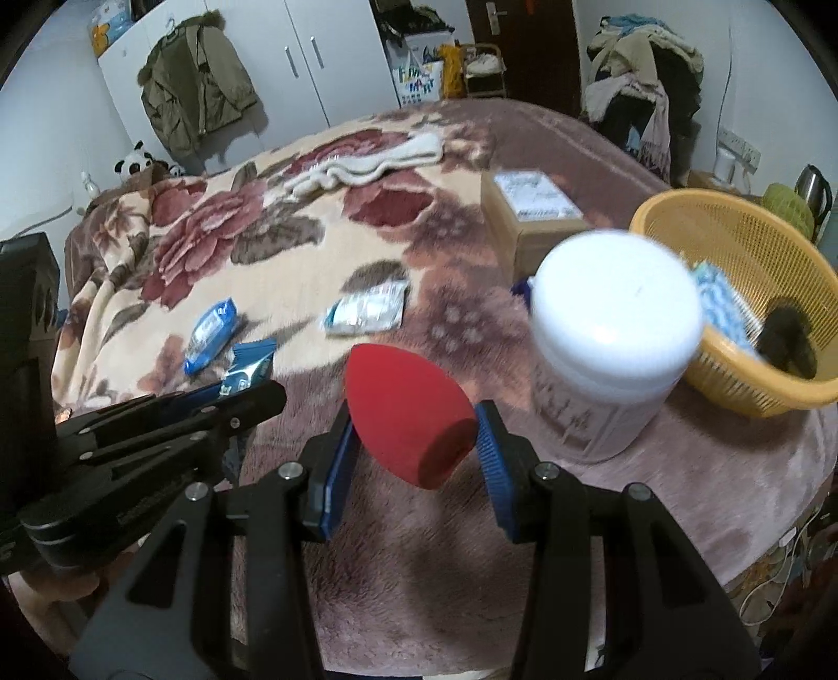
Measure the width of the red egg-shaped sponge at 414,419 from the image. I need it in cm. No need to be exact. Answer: 3 centimeters
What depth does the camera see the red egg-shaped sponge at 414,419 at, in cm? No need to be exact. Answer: 9 centimeters
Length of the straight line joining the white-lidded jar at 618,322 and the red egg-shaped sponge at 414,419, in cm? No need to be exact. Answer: 10 centimeters
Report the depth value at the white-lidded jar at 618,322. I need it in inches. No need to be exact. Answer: 5 inches
